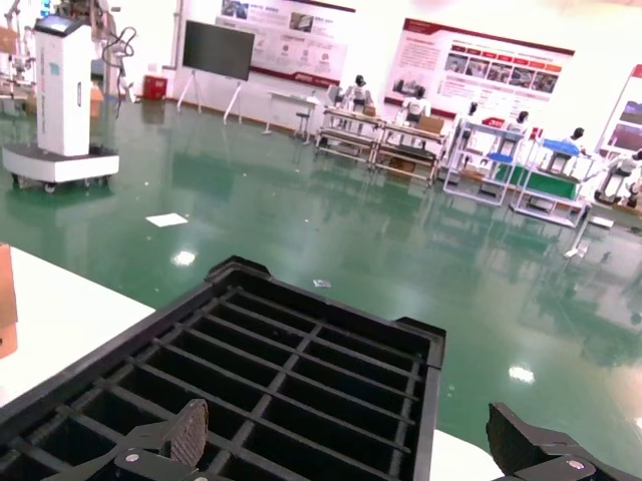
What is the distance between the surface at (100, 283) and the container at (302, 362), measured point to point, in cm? ~185.6 centimetres.
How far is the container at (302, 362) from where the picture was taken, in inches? ~18.6 inches.
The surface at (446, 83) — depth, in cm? ~605.2 centimetres.
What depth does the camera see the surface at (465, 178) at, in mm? ~6024 millimetres.
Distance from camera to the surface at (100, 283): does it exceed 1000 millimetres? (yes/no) Yes.
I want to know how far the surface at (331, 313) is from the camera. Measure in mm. ~553 millimetres.
